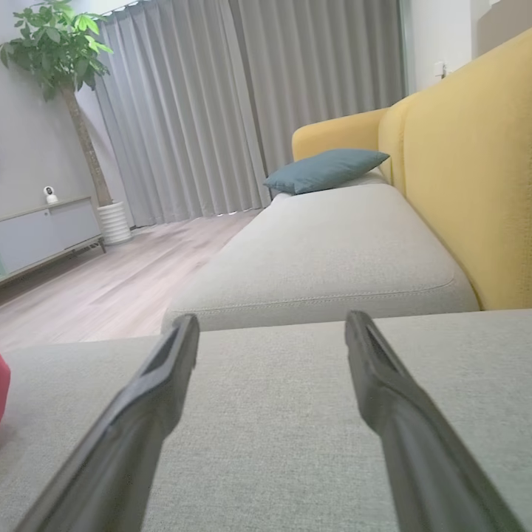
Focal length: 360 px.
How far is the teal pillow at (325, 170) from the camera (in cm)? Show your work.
Actual size ~ 51.8 cm
Endpoints: (272, 189), (379, 152)
Size in the image = sqrt((379 - 272)**2 + (189 - 152)**2) = 113 px
Depth = focal length * actual size / size in the image = 360 * 51.8 / 113 = 165.0 cm
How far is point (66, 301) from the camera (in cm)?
203.0
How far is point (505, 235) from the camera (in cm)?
48.9
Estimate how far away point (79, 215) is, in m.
2.900
